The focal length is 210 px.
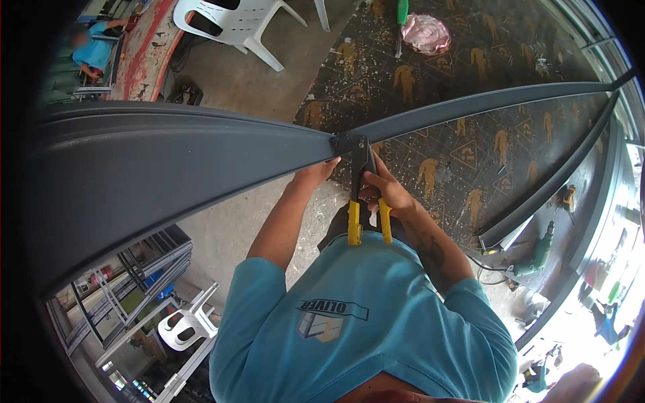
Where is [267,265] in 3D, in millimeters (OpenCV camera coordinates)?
(-120, 109, 309)

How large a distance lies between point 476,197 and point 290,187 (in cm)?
49.1

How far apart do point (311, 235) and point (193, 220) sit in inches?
47.04

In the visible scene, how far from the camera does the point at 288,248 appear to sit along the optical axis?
365 millimetres

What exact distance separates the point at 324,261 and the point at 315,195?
0.948 m

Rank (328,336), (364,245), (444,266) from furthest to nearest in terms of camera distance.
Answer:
1. (364,245)
2. (444,266)
3. (328,336)

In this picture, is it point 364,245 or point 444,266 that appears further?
point 364,245

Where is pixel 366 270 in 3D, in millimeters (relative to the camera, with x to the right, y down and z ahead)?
(41, 118, 324)

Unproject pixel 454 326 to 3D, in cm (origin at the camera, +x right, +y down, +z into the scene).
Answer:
(14.2, 16.2, 19.6)

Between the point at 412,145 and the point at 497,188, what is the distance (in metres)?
0.293

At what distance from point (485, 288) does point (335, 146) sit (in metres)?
1.724

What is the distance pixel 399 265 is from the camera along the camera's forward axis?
13.67 inches

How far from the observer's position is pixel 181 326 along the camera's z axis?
4.261 ft

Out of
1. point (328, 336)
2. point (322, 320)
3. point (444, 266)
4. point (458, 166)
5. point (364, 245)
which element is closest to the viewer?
point (328, 336)

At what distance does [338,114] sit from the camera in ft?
1.627

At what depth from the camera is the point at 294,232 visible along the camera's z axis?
1.286 feet

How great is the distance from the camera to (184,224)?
1.616 metres

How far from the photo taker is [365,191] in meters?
0.471

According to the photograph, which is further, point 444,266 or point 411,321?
point 444,266

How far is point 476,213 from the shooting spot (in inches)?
19.60

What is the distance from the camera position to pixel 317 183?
18.16 inches

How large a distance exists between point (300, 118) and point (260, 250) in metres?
0.350

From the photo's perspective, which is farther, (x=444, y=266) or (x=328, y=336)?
(x=444, y=266)
